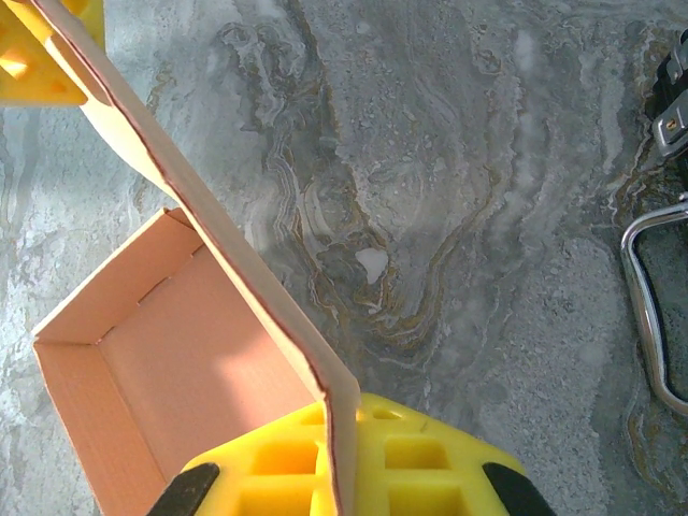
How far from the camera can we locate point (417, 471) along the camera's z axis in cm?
6.2

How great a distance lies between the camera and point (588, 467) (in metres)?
0.204

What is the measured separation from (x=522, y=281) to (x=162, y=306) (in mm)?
208

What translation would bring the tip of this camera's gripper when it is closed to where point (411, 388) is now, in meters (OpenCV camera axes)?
(0.034, 0.035, 0.133)

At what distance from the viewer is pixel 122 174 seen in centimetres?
29.5

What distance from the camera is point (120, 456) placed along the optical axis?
214 mm

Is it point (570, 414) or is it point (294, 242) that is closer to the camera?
point (570, 414)

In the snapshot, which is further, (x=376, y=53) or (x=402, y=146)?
(x=376, y=53)

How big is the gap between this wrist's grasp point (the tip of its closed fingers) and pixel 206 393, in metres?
0.158

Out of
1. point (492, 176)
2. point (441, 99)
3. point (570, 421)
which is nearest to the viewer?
point (570, 421)

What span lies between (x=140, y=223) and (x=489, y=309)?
230mm

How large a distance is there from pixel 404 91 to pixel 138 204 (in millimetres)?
197

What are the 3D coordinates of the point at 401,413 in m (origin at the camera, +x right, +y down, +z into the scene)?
(0.011, 0.030, 0.082)

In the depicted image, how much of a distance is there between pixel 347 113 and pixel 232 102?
8.5 cm

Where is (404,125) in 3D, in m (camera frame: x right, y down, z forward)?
(0.039, -0.088, 0.276)

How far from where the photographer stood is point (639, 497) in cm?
19.8

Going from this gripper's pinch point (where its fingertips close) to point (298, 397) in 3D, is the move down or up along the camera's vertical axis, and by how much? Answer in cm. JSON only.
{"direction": "down", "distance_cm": 3.6}

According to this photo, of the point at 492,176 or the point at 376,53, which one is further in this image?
the point at 376,53

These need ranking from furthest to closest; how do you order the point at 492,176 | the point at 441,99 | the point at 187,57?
the point at 187,57
the point at 441,99
the point at 492,176

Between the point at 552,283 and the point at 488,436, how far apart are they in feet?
0.296

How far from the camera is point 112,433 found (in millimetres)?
219

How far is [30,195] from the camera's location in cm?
30.1

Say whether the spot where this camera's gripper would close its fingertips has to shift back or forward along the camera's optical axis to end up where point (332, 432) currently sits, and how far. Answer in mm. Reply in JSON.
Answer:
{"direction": "back", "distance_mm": 23}

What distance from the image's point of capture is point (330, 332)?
0.242 m

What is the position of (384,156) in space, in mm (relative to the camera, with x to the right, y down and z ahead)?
(25, -66, 271)

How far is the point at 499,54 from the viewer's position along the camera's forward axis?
28.3cm

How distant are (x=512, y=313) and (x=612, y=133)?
0.428 ft
